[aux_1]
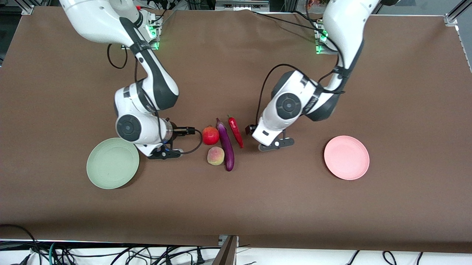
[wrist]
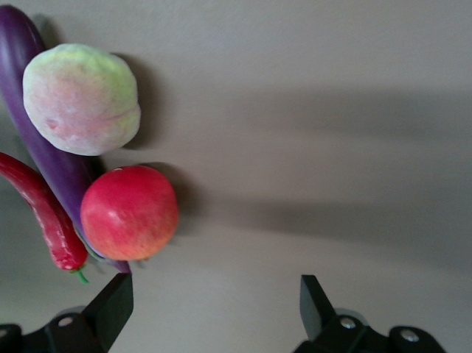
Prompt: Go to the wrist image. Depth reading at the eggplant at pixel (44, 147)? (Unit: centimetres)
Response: 23.0

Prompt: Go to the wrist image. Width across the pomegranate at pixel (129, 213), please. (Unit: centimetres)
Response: 7.4

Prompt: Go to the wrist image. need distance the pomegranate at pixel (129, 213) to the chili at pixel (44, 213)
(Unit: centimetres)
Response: 13.2

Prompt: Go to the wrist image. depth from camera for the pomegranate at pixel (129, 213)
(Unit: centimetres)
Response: 21.1

